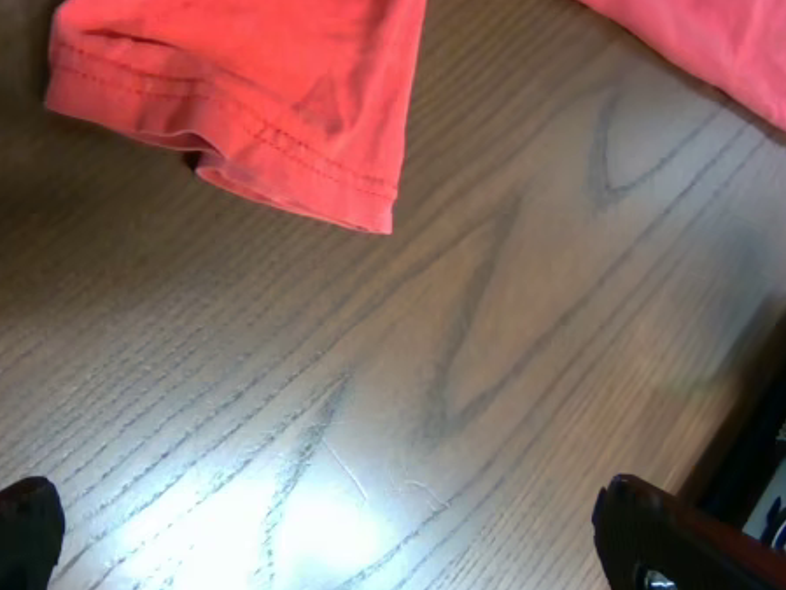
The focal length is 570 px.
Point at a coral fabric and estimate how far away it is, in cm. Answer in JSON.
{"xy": [254, 77], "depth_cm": 18.9}
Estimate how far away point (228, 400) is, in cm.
19.7
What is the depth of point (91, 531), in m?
0.18
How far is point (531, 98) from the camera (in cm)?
25.4
